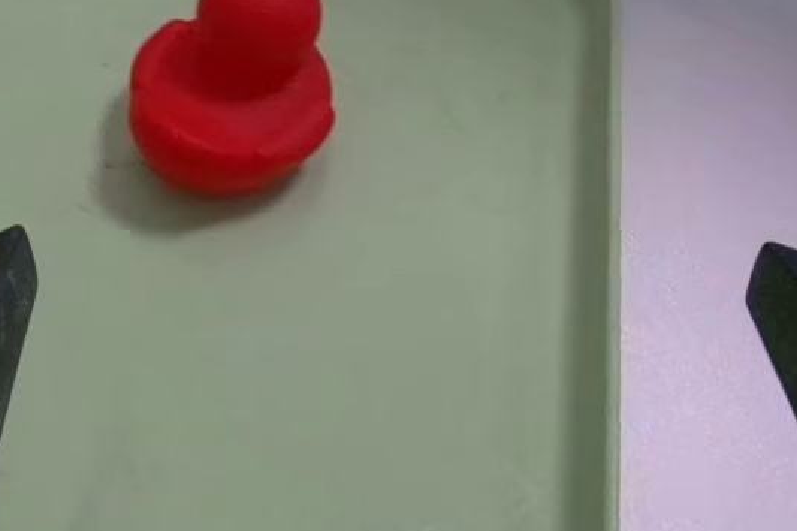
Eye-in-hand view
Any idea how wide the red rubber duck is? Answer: 49 millimetres
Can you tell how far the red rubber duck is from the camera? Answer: 204 millimetres
